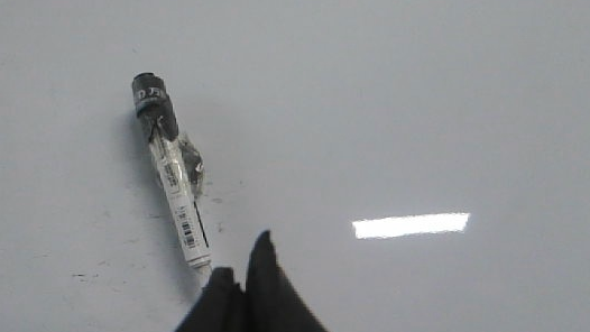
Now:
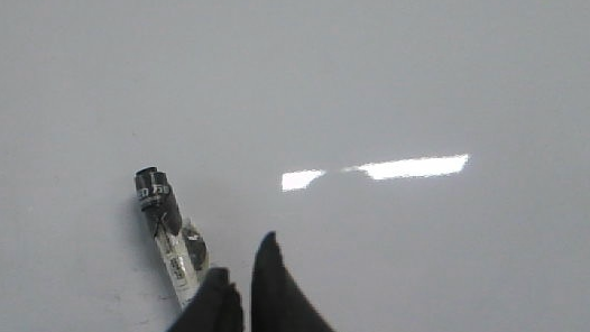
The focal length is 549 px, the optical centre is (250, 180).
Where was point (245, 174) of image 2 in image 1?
[246, 89]
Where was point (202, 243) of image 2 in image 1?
[198, 158]
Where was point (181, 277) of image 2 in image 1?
[174, 183]
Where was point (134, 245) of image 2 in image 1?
[127, 159]
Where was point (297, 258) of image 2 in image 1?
[300, 179]
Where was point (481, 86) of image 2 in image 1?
[493, 9]
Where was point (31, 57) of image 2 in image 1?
out of view
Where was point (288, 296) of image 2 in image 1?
on the gripper
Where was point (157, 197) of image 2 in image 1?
[154, 99]
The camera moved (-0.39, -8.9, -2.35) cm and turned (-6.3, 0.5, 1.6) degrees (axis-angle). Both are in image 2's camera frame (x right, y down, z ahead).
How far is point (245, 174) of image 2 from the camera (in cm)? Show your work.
Match in image 1: (246, 89)
Lens distortion: small
Corrected for the turn = (246, 89) rotated by (6.3, -0.5, -1.6) degrees = (238, 26)
Parallax in y = 26 − 174 = -148 px
Pixels from centre = 26 − 180 = -154 px
Depth = (focal length × move down − pixels from centre × move ahead) ÷ parallax = (549 × (-8.9) − (-154) × (-2.35)) ÷ (-148) = (-4886.1 − 361.9) ÷ (-148) = -5248 ÷ (-148) = 35.5 cm
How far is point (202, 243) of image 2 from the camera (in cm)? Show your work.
Match in image 1: (198, 158)
Lens distortion: small
Corrected for the turn = (198, 158) rotated by (6.3, -0.5, -1.6) degrees = (191, 99)
Parallax in y = 99 − 243 = -144 px
Pixels from centre = 99 − 180 = -81 px
Depth = (focal length × move down − pixels from centre × move ahead) ÷ parallax = (549 × (-8.9) − (-81) × (-2.35)) ÷ (-144) = (-4886.1 − 190.35) ÷ (-144) = -5076.45 ÷ (-144) = 35.3 cm
